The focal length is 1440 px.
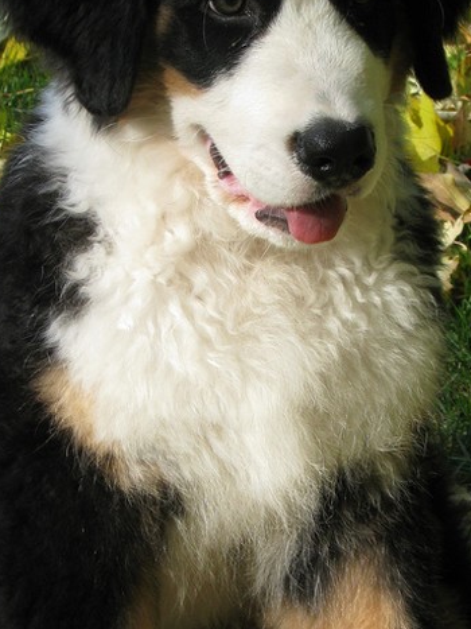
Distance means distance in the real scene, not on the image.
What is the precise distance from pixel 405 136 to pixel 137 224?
56 cm

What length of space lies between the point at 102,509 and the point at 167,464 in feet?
0.40

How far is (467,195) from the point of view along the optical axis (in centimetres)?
370

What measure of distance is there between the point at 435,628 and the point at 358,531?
8.3 inches

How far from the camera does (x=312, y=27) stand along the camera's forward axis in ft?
6.93

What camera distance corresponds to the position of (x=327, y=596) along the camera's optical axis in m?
2.40

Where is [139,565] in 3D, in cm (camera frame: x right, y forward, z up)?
(-15, 227, -39)

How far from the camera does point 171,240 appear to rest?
89.0 inches

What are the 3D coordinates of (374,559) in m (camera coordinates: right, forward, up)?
(0.23, 2.36, -0.40)

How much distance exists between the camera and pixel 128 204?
2259mm

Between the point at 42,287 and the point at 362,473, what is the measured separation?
0.60 meters

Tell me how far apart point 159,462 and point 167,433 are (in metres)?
0.05

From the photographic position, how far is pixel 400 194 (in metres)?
2.42

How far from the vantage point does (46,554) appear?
222 cm

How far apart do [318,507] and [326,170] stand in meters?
0.60

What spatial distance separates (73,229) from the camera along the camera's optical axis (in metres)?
2.29

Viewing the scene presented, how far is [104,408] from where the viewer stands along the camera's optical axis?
2.22m

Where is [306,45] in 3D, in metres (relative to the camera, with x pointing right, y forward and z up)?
(0.10, 2.09, 0.39)
